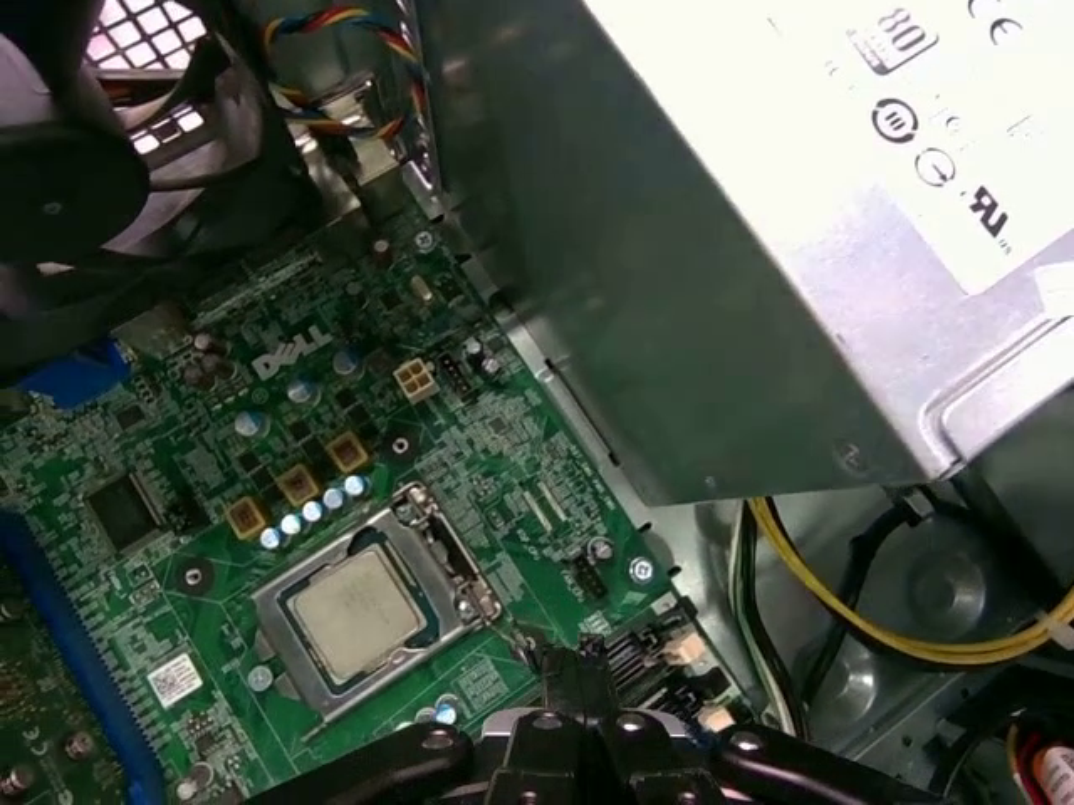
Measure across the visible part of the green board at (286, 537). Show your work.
Physical size: about 15.8 cm
Edges: (99, 647), (541, 389)
Size in pixels = sqrt((541 - 99)^2 + (647 - 389)^2) = 512 px
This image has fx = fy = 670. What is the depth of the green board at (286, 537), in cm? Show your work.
Distance = focal length * physical size / size in pixels = 670 * 15.8 / 512 = 20.7 cm
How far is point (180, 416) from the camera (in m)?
0.214
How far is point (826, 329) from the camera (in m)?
0.083
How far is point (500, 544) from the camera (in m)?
0.214
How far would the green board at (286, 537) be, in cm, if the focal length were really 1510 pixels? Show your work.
Distance = focal length * physical size / size in pixels = 1510 * 15.8 / 512 = 46.6 cm
